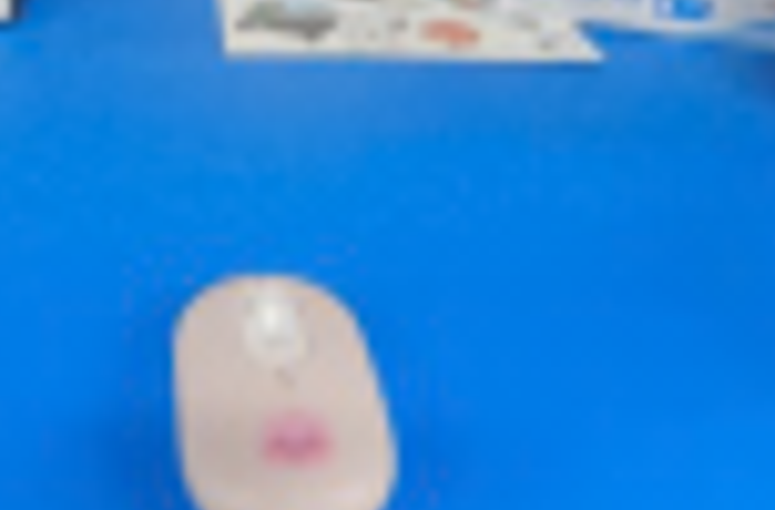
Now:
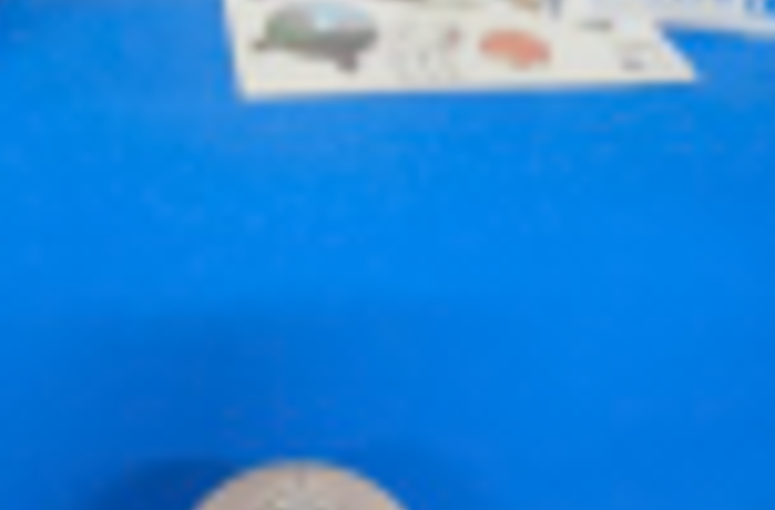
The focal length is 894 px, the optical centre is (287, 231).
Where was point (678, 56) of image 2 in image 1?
[591, 46]
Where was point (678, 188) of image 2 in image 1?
[572, 131]
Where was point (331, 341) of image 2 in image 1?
[279, 208]
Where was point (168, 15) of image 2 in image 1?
[174, 6]
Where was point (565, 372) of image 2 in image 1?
[460, 237]
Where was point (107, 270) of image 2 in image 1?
[113, 158]
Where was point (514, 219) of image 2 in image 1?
[432, 142]
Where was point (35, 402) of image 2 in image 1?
[53, 236]
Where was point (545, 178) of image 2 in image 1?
[461, 118]
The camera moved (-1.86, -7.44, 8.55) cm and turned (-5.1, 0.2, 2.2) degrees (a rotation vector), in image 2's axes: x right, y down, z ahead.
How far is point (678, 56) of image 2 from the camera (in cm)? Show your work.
Same point in image 1: (591, 46)
Lens distortion: too large to triangulate
Estimated depth ~ 40.0 cm
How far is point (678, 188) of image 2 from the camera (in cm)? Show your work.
Same point in image 1: (572, 131)
Lens distortion: too large to triangulate
Estimated depth ~ 32.8 cm
